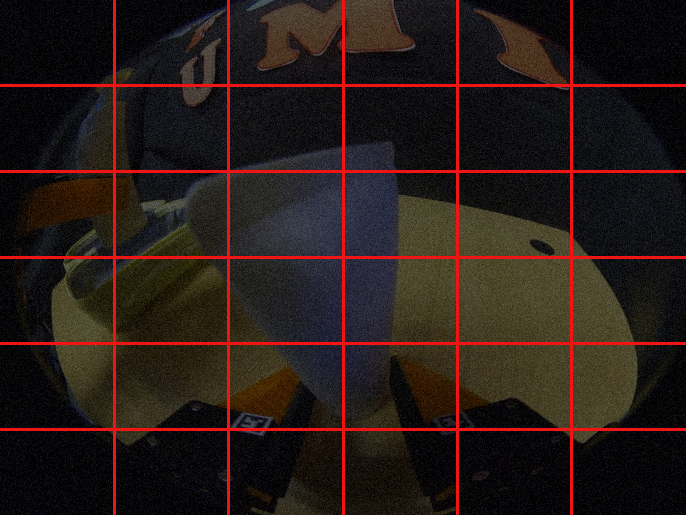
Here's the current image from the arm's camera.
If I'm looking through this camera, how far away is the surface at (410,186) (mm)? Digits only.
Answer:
456
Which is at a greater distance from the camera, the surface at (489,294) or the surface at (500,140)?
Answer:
surface at (500,140)
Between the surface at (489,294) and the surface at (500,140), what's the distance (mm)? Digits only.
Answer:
323
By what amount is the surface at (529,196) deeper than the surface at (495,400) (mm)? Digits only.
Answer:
224
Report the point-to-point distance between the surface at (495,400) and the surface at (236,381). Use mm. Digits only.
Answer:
206
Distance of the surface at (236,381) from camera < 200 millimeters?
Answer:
yes
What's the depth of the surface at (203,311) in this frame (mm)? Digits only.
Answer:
210
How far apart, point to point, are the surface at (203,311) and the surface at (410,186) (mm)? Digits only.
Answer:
451
